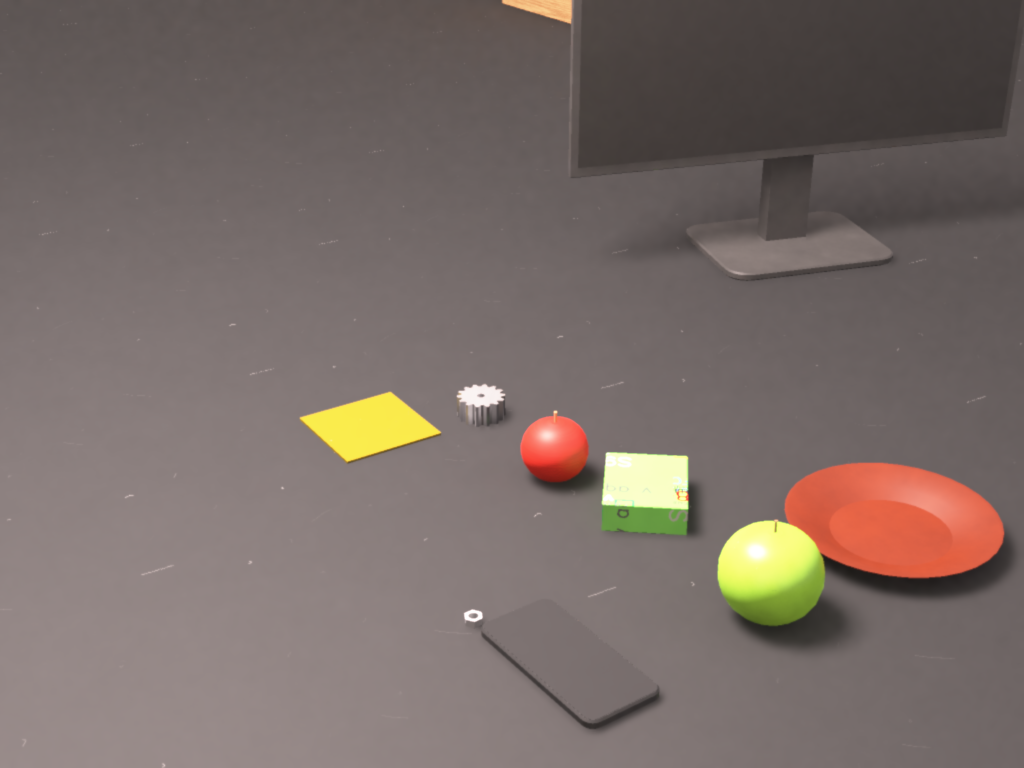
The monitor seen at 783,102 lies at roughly 1.74 meters from the camera.
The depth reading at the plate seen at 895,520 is 1.27 meters.
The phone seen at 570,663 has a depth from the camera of 1.09 meters.
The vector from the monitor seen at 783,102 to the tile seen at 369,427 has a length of 0.68 meters.
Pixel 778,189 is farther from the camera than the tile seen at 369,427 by 0.39 meters.
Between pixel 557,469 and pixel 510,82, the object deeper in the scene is pixel 510,82.
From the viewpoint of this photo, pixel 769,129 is 1.75 meters away.
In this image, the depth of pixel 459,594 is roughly 1.18 meters.
